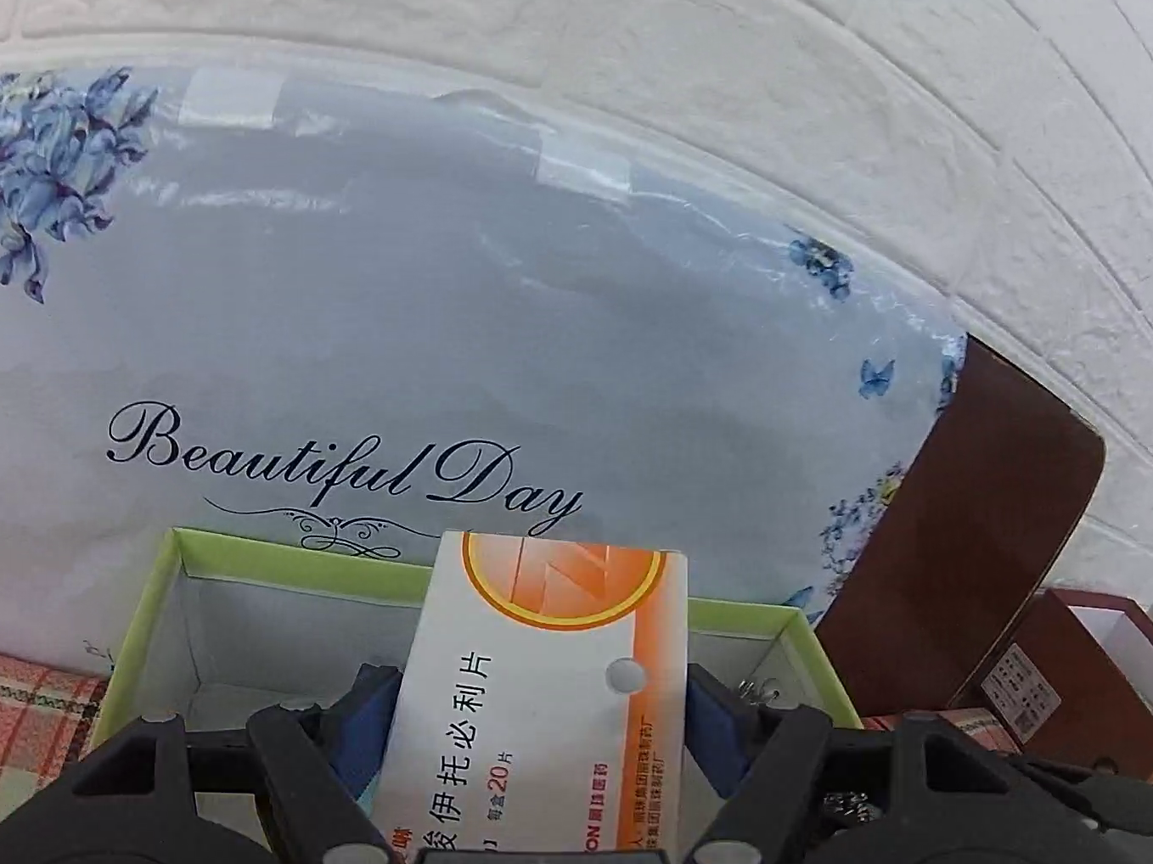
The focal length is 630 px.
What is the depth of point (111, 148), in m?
0.13
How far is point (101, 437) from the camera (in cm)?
18.0
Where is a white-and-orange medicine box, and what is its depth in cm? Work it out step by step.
Position in the image: (541, 704)
Edge pixels: (400, 695), (683, 714)
Apparent size = sqrt((683 - 400)^2 + (714 - 695)^2) = 284 px
True size: about 6.1 cm
Depth = focal length * true size / apparent size = 630 * 6.1 / 284 = 13.5 cm
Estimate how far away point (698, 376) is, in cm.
21.2
